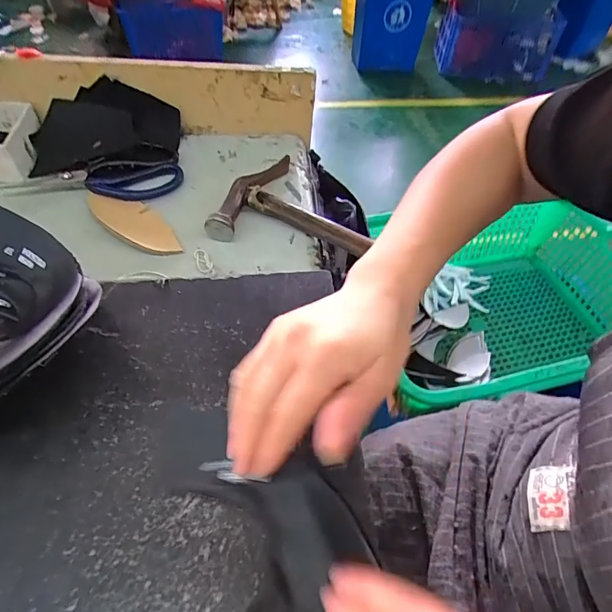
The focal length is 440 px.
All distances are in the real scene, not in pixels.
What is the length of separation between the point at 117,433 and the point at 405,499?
0.798 feet

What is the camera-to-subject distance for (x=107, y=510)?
26.7cm

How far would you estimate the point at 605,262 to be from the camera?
2.539 ft

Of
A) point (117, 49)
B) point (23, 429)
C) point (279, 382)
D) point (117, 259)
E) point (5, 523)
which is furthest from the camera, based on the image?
point (117, 49)

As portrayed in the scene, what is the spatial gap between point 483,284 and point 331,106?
191.5 cm

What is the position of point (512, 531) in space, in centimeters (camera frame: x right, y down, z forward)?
(15.5, 16.9, 33.1)

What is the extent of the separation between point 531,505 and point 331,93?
2478 millimetres

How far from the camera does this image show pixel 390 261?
0.28m

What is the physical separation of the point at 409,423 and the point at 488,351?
34.6 cm

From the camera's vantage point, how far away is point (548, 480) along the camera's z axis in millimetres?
336

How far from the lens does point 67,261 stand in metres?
0.34

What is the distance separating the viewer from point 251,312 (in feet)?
1.20

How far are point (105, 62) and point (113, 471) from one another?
1.506 feet

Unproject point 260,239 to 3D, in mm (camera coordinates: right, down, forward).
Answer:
(-48, -71, 472)

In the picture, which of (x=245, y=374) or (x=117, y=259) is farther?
(x=117, y=259)

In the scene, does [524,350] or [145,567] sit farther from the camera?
[524,350]

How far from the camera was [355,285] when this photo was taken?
275mm

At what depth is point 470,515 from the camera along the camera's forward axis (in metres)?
0.36

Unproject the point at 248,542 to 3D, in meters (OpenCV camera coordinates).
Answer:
(-0.034, 0.139, 0.258)

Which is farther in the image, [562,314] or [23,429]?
[562,314]

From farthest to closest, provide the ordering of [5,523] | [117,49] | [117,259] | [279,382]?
[117,49] > [117,259] > [5,523] > [279,382]

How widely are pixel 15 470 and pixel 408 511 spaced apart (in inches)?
11.73

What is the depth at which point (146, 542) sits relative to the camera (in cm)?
25.7
